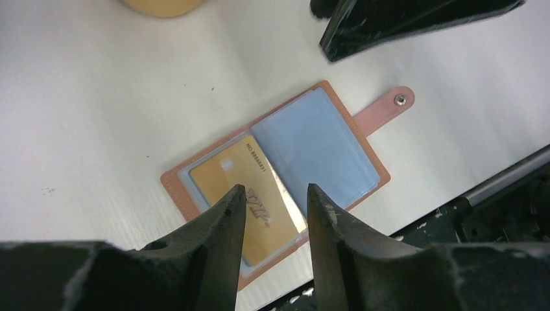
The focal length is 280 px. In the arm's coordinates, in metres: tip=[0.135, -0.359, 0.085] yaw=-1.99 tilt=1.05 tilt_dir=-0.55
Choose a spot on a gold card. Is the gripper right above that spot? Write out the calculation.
Gold card: pixel (253, 195)
Going straight down, the gripper lands at: (257, 194)
Gap right in the image ≈ -0.004 m
Gap up in the image ≈ -0.001 m
Image right, in the arm's axes = (cos(yaw), sin(yaw)) = (cos(-1.99), sin(-1.99)) = (-0.407, -0.913)
Image up, in the arm's axes = (-sin(yaw), cos(yaw)) = (0.913, -0.407)
Move = gap right · image right + gap up · image up = -0.004 · (-0.407, -0.913) + (-0.001) · (0.913, -0.407) = (0.001, 0.004) m
New position = tip + move = (0.135, -0.359) + (0.001, 0.004) = (0.136, -0.355) m
Distance to move = √(0.001² + 0.004²) = 0.004 m
Lined up (within 0.02 m)? 0.004 < 0.02, so yes
